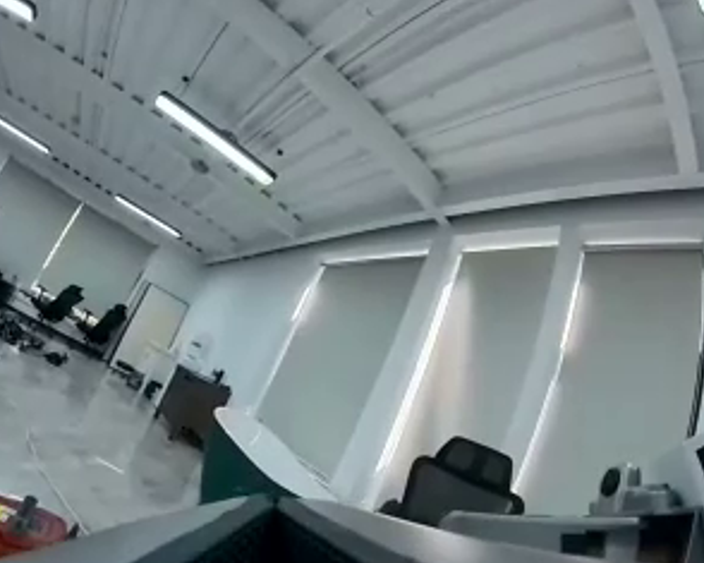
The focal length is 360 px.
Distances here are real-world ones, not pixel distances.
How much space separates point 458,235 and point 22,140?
573.8 centimetres

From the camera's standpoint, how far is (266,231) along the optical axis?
4.933 meters

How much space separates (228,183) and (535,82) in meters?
3.013

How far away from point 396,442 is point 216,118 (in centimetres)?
314.1

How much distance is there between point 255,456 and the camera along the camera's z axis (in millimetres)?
2091

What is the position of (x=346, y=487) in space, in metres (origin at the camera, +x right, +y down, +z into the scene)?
(0.007, 1.395, 2.234)

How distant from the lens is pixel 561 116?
198.0cm

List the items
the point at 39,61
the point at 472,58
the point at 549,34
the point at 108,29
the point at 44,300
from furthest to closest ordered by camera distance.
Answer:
the point at 44,300 → the point at 39,61 → the point at 108,29 → the point at 472,58 → the point at 549,34

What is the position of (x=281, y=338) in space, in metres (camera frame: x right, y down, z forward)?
(-0.777, 0.641, 3.923)

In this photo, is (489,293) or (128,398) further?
(128,398)

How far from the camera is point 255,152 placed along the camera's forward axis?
3385 millimetres

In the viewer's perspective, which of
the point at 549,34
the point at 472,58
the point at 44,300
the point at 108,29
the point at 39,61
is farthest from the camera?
the point at 44,300

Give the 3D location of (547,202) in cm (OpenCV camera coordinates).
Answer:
(135.1, -55.2, 244.5)

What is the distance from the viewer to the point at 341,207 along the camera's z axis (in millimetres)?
3781

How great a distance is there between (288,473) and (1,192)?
5.473 meters

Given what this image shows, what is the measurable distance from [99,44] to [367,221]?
2991 mm

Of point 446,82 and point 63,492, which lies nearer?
point 63,492

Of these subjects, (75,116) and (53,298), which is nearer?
(75,116)

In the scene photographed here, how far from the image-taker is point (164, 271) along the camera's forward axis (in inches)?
193.54

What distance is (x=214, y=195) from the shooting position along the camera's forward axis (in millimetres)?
4501

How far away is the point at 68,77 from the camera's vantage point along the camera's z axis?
2.656 metres

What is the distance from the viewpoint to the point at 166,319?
4888 mm

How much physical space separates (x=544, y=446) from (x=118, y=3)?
4.058 meters
